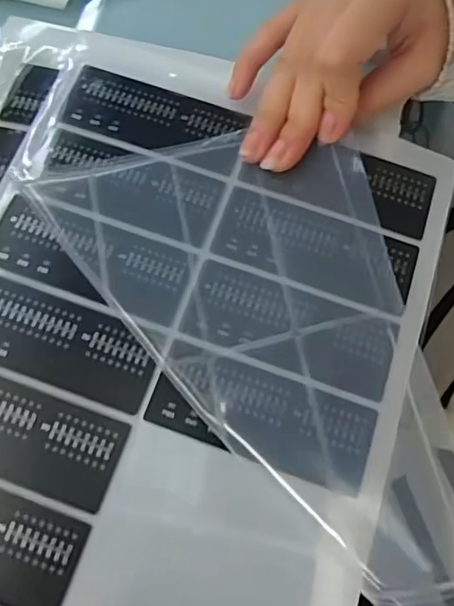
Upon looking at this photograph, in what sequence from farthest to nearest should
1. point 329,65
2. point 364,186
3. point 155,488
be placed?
point 364,186 → point 155,488 → point 329,65

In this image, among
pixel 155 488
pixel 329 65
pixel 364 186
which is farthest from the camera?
pixel 364 186

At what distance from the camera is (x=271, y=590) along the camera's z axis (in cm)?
22.8

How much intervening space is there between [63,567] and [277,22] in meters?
0.252

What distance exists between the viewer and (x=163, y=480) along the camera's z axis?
0.769 feet

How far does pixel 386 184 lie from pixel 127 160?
0.420ft

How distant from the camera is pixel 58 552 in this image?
0.758ft

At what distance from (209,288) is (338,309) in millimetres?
59

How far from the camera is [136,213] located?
25.8 centimetres

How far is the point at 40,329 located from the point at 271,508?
0.403ft

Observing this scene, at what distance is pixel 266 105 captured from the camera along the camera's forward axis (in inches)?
9.76

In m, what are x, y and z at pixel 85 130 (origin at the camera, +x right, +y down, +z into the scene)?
(-0.071, -0.087, 0.268)

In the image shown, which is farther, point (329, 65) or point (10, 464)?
point (10, 464)

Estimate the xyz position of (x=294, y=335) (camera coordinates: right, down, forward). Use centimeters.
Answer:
(2.9, 1.3, 23.5)

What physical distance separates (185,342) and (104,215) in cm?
7.2

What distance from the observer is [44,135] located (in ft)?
0.876

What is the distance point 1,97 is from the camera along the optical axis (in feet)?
0.896

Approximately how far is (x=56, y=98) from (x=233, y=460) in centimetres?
19.4

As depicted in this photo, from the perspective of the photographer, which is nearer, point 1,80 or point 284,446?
point 284,446

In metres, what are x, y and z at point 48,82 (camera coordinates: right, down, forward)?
(-0.093, -0.115, 0.275)

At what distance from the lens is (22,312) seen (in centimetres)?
25.0

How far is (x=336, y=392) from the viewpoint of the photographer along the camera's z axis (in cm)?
24.2
